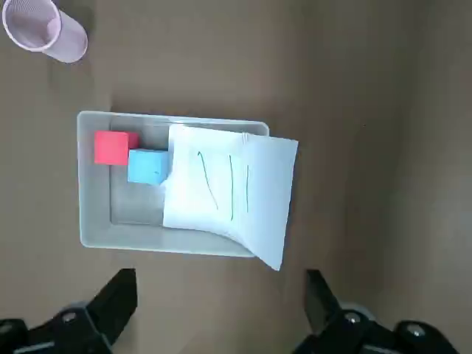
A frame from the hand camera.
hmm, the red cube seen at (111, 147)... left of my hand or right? left
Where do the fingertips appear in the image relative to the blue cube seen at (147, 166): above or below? below
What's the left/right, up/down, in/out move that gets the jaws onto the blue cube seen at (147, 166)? left by 16.5 cm; up by 3.0 cm; forward by 37.6 cm
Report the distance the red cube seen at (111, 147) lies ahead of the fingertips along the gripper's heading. 37.0 cm
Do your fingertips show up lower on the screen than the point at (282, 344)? no
